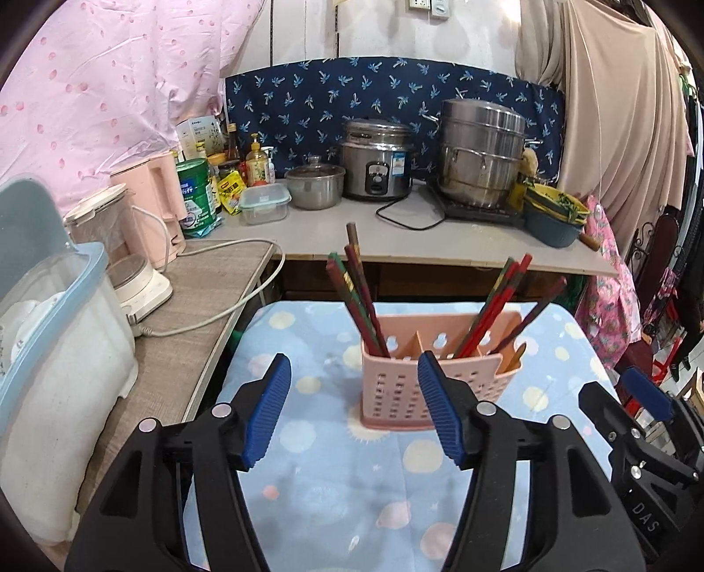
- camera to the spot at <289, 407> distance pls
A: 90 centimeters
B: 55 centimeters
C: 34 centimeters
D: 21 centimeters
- C
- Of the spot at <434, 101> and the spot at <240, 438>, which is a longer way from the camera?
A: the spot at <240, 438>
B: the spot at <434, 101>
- B
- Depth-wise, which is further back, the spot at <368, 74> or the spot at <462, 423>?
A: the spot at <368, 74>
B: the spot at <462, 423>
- A
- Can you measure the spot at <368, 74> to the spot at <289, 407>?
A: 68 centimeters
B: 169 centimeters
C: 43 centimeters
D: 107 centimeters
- D
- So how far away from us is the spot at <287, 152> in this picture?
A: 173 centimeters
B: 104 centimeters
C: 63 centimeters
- B
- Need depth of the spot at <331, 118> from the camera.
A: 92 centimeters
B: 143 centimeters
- A
